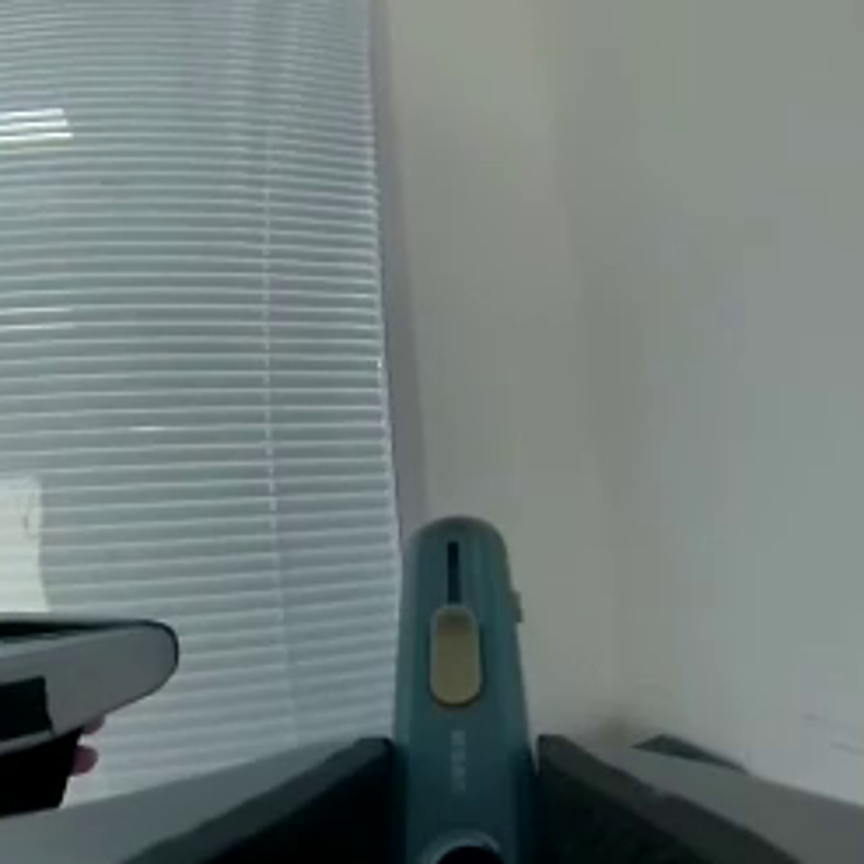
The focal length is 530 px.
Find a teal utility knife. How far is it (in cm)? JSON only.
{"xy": [459, 722], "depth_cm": 10.5}
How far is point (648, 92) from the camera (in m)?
0.562
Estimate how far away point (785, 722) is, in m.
0.458
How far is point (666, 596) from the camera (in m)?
0.620
